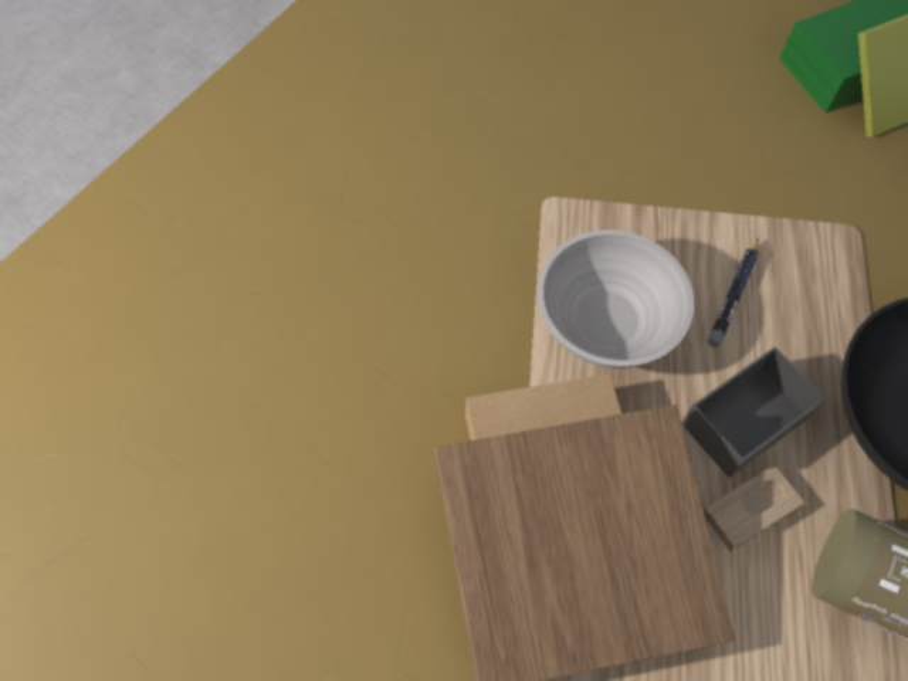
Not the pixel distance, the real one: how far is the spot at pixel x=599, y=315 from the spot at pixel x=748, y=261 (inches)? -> 5
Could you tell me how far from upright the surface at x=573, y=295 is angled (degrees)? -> 53
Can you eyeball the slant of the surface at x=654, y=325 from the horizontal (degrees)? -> 40
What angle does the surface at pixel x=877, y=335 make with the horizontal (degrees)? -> 60
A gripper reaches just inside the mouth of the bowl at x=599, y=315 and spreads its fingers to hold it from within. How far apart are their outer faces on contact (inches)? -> 4
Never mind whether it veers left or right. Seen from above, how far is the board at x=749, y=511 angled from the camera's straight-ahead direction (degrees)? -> 56
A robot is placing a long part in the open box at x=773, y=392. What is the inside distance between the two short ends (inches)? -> 3
